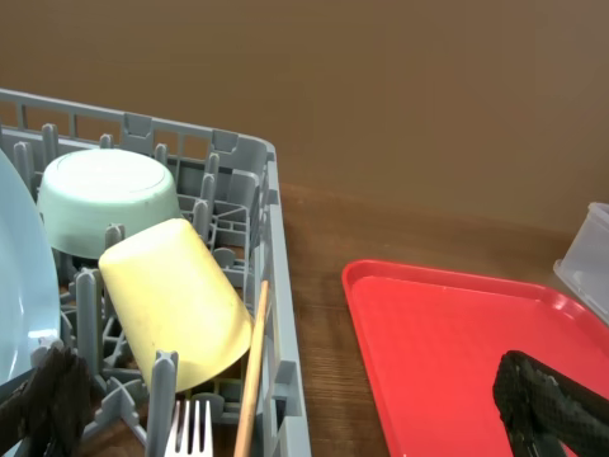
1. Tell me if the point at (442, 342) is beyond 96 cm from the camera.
No
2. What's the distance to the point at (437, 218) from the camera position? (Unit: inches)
~25.3 in
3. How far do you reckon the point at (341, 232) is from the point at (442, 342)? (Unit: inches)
~7.5 in
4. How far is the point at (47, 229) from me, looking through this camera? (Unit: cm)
~30.0 cm
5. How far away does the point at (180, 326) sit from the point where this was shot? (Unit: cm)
~21.6 cm
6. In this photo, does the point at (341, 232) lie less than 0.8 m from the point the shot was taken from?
Yes
